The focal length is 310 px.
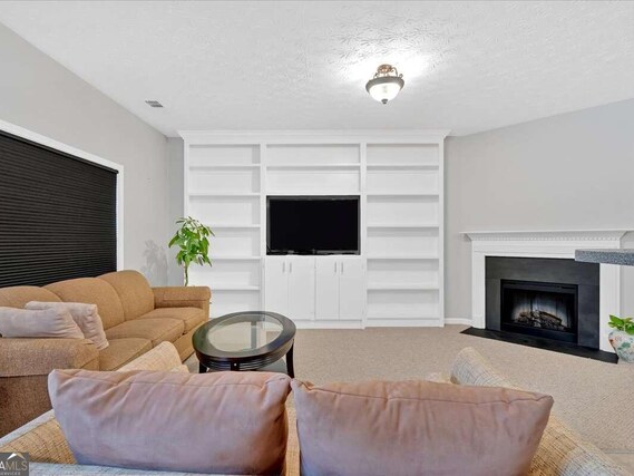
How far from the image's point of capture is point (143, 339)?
2283mm

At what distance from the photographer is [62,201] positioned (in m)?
2.74

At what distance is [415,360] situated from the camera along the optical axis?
3.10 meters

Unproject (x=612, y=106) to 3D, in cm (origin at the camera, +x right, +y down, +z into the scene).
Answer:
(318, -142, 339)

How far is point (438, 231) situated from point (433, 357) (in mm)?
1783

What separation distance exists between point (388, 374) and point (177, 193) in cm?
364

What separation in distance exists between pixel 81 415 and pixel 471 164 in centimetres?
464

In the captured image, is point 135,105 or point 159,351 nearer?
point 159,351

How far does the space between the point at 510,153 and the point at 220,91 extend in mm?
3573

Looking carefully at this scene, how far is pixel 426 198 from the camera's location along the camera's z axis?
14.4ft

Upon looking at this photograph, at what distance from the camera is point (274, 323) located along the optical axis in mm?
2706

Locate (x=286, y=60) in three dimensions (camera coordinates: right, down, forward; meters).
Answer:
(-0.25, -1.45, 2.55)

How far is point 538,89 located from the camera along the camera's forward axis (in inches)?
120

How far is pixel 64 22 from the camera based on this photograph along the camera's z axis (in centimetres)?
211

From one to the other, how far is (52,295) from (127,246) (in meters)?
1.46

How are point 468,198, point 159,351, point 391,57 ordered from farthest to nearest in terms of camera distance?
point 468,198, point 391,57, point 159,351

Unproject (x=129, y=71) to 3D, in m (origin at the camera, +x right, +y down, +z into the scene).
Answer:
(-1.65, -1.46, 2.73)

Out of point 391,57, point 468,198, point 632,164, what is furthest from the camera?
point 468,198

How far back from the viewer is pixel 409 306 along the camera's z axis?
14.3 feet

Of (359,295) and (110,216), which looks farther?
(359,295)

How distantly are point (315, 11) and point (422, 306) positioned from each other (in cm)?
366

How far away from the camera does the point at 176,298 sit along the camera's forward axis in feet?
11.1
